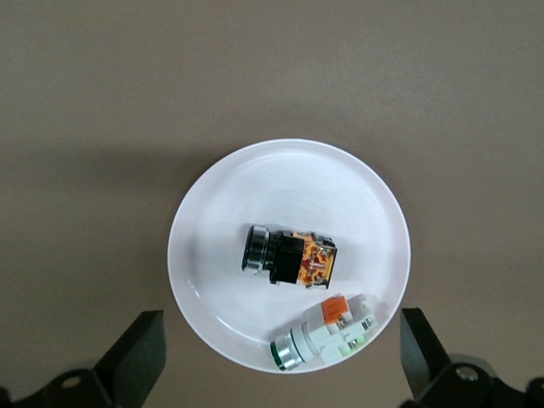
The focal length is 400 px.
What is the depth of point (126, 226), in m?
0.312
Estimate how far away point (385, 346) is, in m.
0.335
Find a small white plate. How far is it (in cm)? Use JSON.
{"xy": [285, 180], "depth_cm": 31.1}
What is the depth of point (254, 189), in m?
0.310
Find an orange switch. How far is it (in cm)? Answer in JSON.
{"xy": [291, 256], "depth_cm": 28.9}
